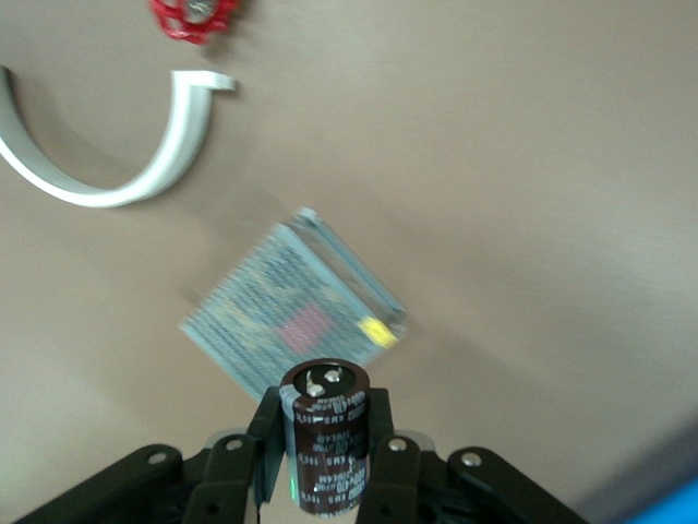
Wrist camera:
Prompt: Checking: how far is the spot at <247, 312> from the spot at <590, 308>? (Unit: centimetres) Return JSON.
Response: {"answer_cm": 22.6}

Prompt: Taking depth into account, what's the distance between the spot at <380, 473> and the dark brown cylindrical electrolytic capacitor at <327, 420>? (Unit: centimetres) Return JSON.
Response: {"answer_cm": 3.3}

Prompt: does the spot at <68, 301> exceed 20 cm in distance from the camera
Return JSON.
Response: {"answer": true}

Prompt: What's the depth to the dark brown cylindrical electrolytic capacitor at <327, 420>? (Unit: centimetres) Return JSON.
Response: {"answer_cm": 13.2}

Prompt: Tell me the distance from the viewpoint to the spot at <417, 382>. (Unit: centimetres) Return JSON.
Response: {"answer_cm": 31.3}

